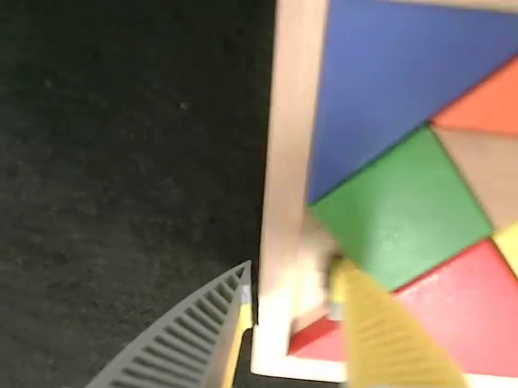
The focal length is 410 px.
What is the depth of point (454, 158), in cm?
10.2
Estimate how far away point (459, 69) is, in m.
0.092
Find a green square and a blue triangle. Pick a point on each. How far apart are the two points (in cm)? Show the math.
Green square: pixel (406, 214), depth ≈ 10.7 cm
Blue triangle: pixel (400, 60), depth ≈ 9.2 cm
Gap in the image plane ≈ 3.5 cm
Depth gap = 10.7 - 9.2 = 1.5 cm
Distance = √(gap in the image plane² + depth gap²) = √(3.5² + 1.5²) = 3.8 cm
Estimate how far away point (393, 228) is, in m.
0.109
